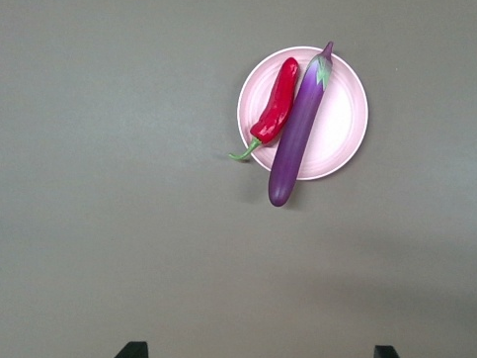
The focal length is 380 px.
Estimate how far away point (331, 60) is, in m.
0.570
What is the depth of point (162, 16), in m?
0.586
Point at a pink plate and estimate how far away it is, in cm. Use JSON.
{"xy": [338, 132], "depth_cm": 59.8}
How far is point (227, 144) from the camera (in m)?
0.610
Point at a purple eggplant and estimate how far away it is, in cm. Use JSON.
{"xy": [287, 159], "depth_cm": 55.3}
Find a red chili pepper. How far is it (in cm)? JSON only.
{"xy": [275, 115], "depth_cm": 56.3}
